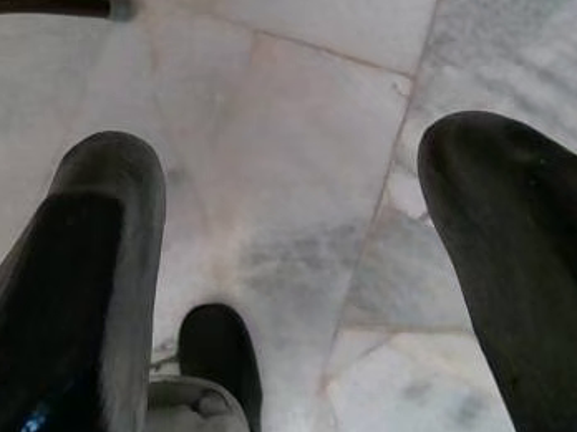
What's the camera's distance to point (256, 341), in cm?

Approx. 64.8 cm

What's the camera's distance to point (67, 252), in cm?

Approx. 6.5 cm

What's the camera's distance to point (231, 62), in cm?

Approx. 66.4 cm

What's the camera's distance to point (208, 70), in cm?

Approx. 66.2 cm

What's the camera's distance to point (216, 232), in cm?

Approx. 65.1 cm

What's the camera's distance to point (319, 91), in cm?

Approx. 66.5 cm

